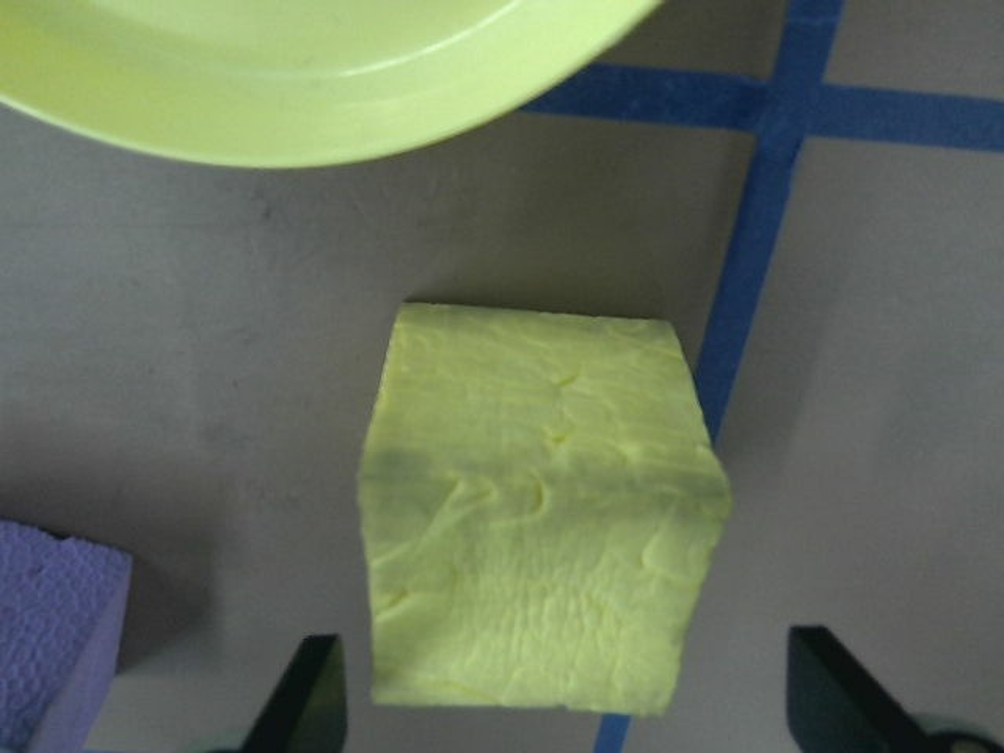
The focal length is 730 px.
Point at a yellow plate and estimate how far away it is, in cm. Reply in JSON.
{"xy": [316, 65], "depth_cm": 12.9}
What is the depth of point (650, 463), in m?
0.124
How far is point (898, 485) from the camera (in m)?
0.194
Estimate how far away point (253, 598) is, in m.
0.214
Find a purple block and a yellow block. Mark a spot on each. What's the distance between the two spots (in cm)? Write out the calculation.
Purple block: at (55, 629), depth ≈ 18.0 cm
Yellow block: at (542, 535), depth ≈ 12.2 cm
Gap across the image ≈ 12.4 cm
Depth gap = 18.0 - 12.2 = 5.8 cm
Straight-line distance = √(gap across the image² + depth gap²) = √(12.4² + 5.8²) = 13.7 cm
